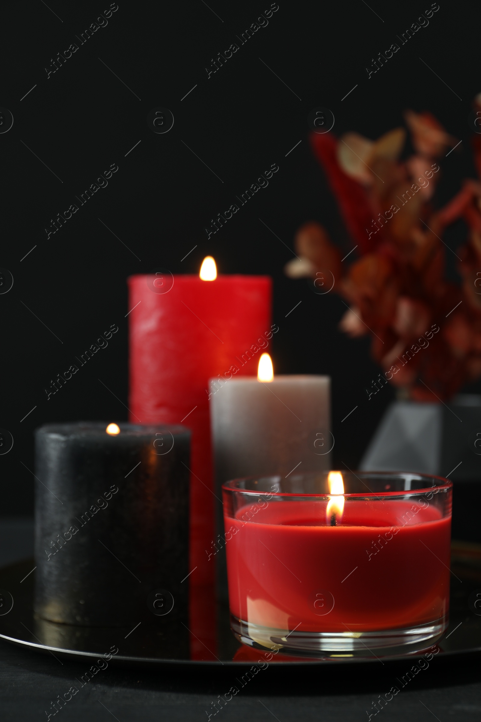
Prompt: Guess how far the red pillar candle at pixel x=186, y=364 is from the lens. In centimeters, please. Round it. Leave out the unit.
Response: 63

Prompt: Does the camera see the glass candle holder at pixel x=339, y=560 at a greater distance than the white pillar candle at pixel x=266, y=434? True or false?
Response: false

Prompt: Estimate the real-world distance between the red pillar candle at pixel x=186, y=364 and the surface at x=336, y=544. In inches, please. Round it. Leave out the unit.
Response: 6

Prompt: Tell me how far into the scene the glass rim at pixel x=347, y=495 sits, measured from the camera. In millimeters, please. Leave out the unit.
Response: 495

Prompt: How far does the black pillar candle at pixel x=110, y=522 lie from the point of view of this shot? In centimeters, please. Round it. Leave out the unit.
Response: 56

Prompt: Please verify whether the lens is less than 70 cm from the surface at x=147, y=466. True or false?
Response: true

